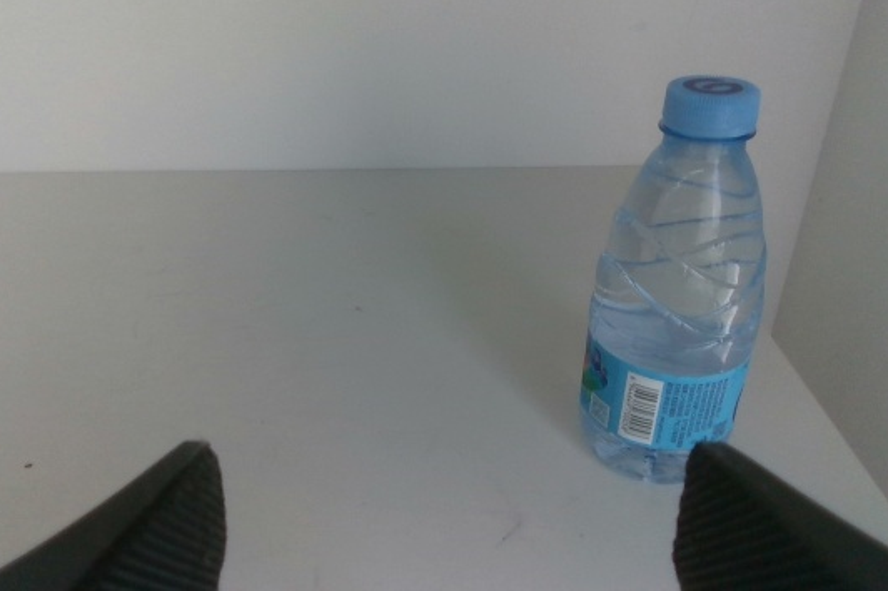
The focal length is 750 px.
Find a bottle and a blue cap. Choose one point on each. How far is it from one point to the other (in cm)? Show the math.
Bottle: pixel (676, 301), depth ≈ 27.3 cm
Blue cap: pixel (710, 101), depth ≈ 24.5 cm
Offset across the image ≈ 6.5 cm
Depth offset = 27.3 - 24.5 = 2.8 cm
Total distance = √(offset across the image² + depth offset²) = √(6.5² + 2.8²) = 7.1 cm
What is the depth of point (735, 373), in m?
0.287
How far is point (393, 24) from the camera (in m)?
0.565
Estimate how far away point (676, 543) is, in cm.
12.0
